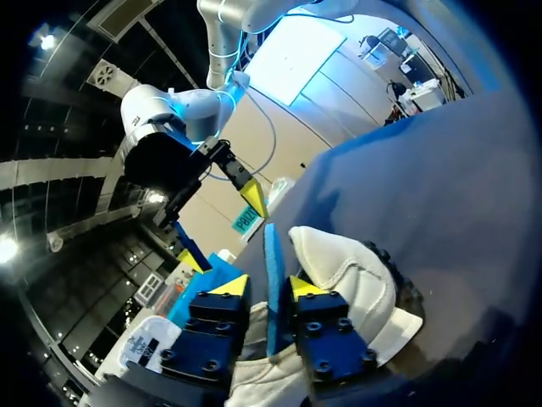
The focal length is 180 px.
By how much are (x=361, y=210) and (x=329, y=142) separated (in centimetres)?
201.1

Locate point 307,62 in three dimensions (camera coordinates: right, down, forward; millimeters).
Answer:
(377, -1433, 1311)

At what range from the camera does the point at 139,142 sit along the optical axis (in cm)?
12.9

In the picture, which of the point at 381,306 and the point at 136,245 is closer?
the point at 381,306

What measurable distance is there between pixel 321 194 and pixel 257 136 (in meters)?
1.745

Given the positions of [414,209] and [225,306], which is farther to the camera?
[414,209]

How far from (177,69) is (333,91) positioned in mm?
3727

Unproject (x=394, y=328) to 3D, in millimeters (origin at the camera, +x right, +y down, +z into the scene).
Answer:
(85, 83, 79)

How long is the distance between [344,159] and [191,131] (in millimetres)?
435

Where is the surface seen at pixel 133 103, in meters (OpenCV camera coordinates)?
(-0.234, -0.178, 0.201)

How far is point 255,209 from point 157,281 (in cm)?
316.9

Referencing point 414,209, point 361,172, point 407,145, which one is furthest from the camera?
point 361,172

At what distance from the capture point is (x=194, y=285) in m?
0.412

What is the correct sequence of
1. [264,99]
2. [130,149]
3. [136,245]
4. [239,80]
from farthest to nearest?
[136,245] → [264,99] → [239,80] → [130,149]

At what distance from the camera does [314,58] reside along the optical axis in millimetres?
1266

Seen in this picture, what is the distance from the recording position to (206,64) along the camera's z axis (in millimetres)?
2912

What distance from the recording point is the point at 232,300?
77 millimetres

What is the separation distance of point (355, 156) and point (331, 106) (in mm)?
1960

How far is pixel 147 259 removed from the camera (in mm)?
4607

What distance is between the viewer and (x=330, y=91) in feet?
6.189

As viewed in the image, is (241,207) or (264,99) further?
(241,207)

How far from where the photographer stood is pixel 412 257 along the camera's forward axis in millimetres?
130

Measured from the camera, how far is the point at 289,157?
2070 mm
